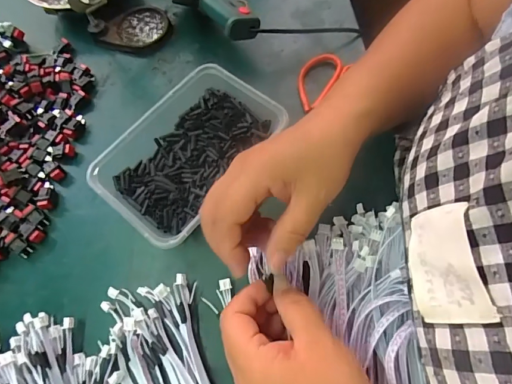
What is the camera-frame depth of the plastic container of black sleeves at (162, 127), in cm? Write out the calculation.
Edges: (249, 84), (124, 219)
True size parallel to the image plane ~ 17.5 cm
Size in the image = sqrt((249 - 124)**2 + (219 - 84)**2) = 184 px
Focal length ~ 360 px
Distance from the camera = focal length * true size / size in the image = 360 * 17.5 / 184 = 34.2 cm
